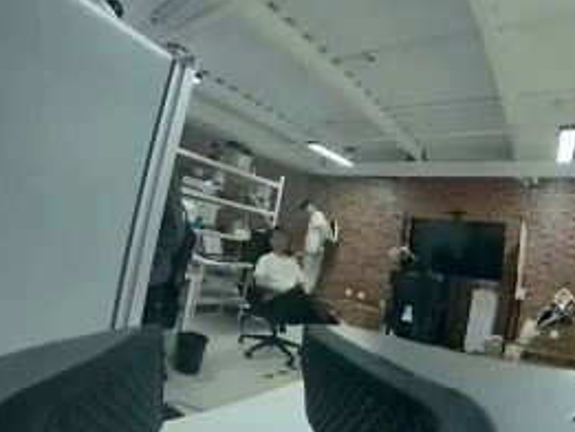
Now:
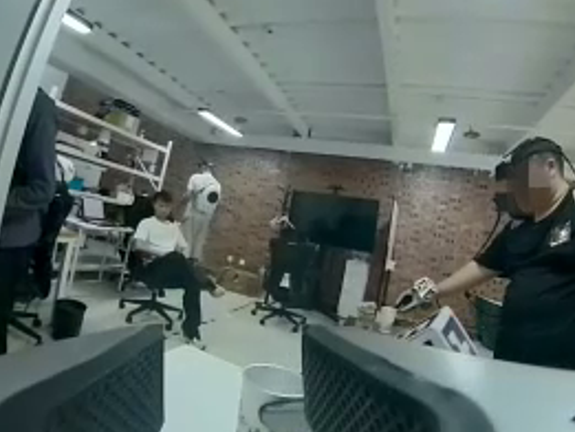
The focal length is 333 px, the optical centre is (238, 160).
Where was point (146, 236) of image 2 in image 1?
[266, 273]
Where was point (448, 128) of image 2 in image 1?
[572, 136]
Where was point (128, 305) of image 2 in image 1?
[248, 340]
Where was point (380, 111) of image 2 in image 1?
[496, 125]
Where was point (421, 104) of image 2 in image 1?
[540, 113]
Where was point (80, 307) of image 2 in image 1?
[201, 339]
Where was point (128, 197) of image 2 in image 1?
[245, 233]
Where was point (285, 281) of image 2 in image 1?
[407, 314]
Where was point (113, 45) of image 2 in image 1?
[221, 90]
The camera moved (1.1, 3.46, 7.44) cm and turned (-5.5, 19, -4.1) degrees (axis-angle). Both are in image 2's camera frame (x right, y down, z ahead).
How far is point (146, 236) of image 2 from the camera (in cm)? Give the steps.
Same point in image 1: (266, 273)
Lens distortion: small
With the camera's turn undone = (266, 273) rotated by (5.5, -19, 4.1) degrees = (147, 239)
Shift in y = 239 - 236 = 3 px, too small to triangulate
Depth: about 314.7 cm
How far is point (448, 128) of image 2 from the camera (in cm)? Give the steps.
Same point in image 1: (572, 136)
Lens distortion: too large to triangulate
Depth: about 335.5 cm
